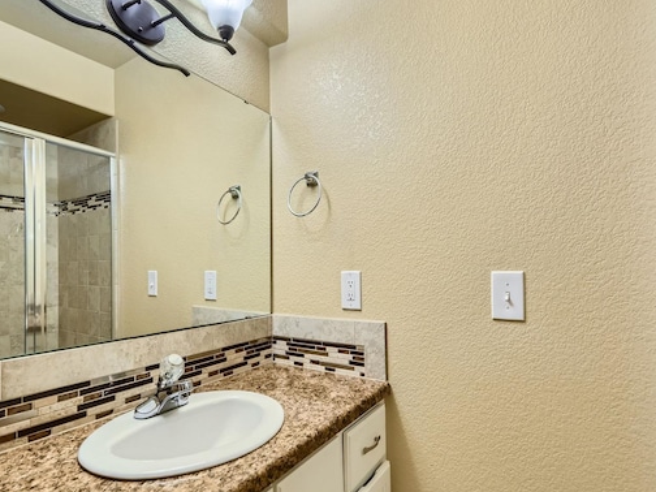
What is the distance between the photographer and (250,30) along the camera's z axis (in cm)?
140

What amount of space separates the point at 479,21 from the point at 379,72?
0.98 ft

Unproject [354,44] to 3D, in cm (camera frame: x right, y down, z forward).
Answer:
(8, -67, 131)

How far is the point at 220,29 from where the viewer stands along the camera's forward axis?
1.16 meters

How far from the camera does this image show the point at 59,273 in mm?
865

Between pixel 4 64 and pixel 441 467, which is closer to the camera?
pixel 4 64

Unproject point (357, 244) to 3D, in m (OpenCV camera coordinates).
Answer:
(0.09, 0.00, 1.25)

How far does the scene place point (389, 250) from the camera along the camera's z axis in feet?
3.92

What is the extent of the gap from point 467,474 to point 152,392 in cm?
91

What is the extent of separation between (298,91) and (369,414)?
3.76 feet

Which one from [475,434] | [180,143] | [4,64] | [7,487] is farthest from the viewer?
[180,143]

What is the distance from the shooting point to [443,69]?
3.78 ft

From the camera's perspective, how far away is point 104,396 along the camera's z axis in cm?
85

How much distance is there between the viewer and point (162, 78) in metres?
1.13

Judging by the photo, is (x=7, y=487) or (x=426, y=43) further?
(x=426, y=43)

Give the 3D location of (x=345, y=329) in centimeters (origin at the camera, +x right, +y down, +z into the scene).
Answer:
(6, 29, 125)

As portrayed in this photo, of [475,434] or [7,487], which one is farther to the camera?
[475,434]

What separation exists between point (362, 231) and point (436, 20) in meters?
0.66

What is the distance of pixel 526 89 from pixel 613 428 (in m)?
0.87

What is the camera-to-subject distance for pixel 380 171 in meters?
1.23

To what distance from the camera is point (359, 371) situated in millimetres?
1205

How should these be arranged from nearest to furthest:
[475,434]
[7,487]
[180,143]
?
[7,487] < [475,434] < [180,143]

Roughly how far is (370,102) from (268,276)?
713 mm
